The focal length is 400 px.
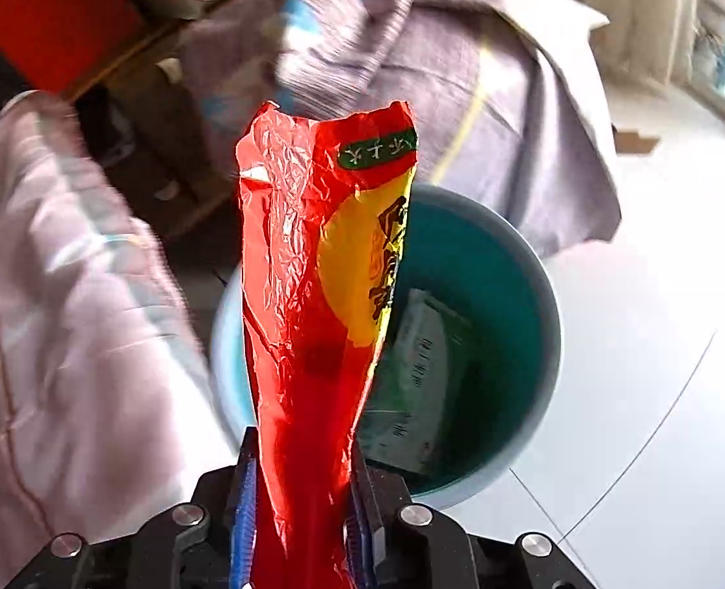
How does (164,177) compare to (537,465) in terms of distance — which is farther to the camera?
(164,177)

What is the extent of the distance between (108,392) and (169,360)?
4.4 cm

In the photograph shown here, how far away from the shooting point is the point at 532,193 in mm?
445

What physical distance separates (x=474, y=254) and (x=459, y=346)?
101mm

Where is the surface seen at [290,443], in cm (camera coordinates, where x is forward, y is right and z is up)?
(9.8, -1.8, -3.9)

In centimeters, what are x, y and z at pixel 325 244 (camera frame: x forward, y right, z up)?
(12.3, -1.1, 1.5)

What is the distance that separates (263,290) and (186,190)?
0.674 m

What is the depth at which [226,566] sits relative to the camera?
59 mm

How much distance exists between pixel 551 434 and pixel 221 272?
2.262 ft

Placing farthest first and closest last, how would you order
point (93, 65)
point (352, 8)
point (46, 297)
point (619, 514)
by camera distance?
point (619, 514), point (93, 65), point (352, 8), point (46, 297)

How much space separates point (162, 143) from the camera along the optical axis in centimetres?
58.2

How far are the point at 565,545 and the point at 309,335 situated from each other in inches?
25.64

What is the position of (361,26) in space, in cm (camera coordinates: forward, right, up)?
(31.1, 1.0, 24.8)

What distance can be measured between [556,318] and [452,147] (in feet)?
0.596

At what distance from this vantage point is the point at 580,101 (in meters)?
0.370

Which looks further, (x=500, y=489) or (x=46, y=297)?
(x=500, y=489)

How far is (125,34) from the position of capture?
0.464 m

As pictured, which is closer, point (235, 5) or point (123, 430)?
point (123, 430)

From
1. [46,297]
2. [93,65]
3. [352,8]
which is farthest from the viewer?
[93,65]

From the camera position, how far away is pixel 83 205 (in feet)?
0.882

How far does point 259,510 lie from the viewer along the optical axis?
8.8 centimetres

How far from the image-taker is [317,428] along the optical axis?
0.329ft

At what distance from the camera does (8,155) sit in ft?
1.051
